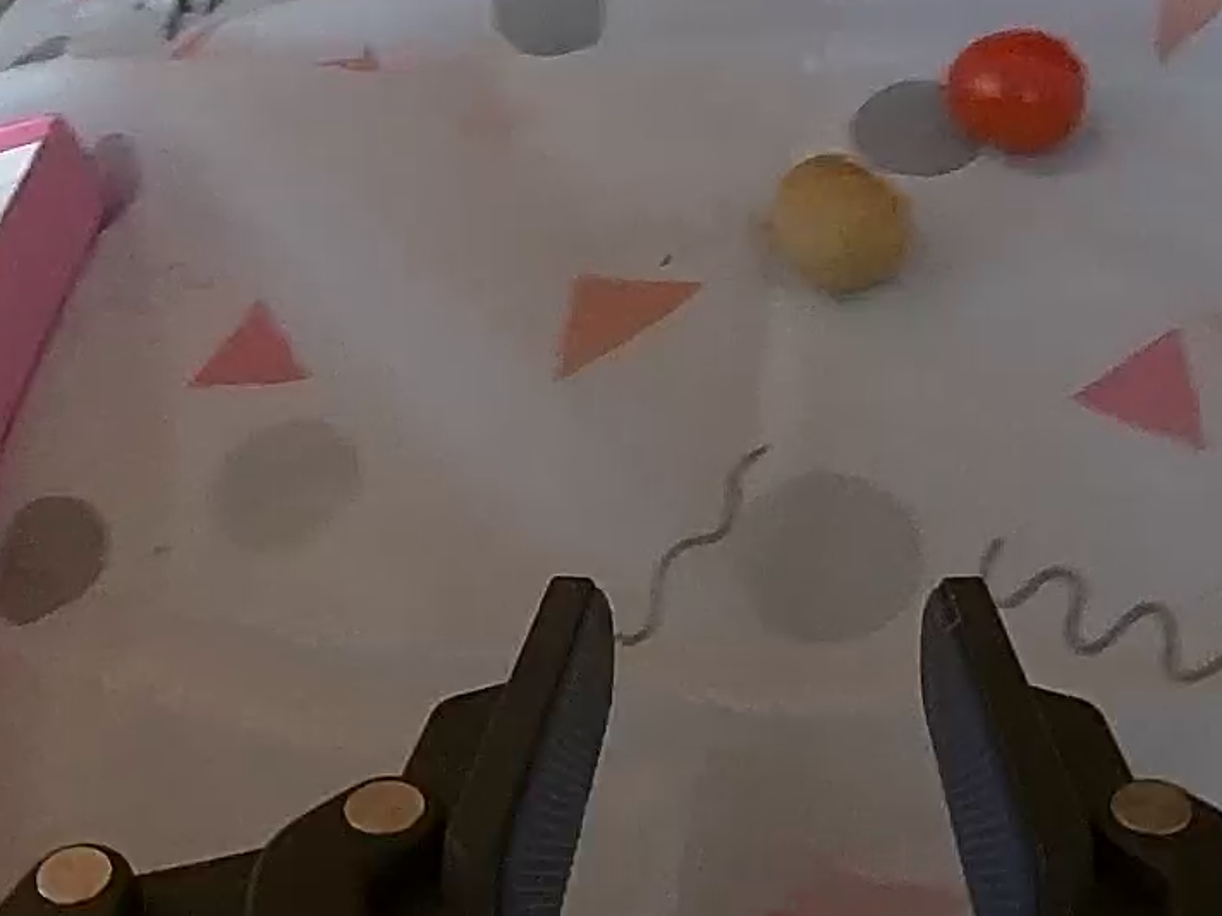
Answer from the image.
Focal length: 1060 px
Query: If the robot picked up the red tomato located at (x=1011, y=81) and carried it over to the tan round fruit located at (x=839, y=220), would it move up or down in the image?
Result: Down
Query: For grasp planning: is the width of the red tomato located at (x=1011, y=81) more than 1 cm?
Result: Yes
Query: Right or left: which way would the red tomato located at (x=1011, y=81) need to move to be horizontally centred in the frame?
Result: Left
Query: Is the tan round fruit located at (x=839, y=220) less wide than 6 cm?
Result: Yes
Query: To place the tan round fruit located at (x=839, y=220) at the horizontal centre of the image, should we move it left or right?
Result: Left
